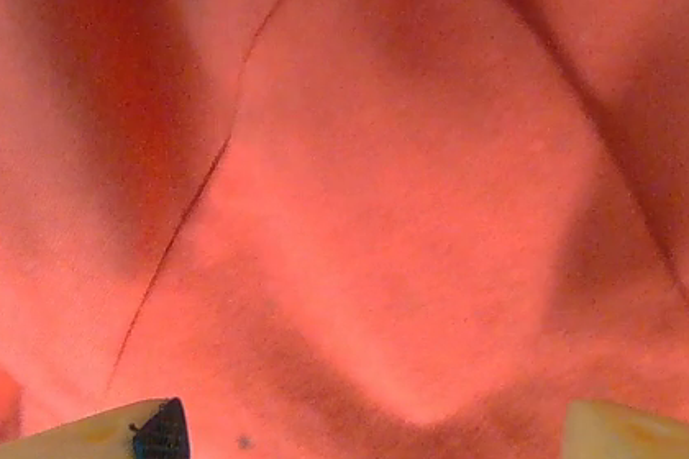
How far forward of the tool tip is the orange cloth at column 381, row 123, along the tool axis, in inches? ~1.2 in
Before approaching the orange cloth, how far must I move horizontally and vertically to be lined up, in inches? Right by 0.1 in / up by 1.4 in
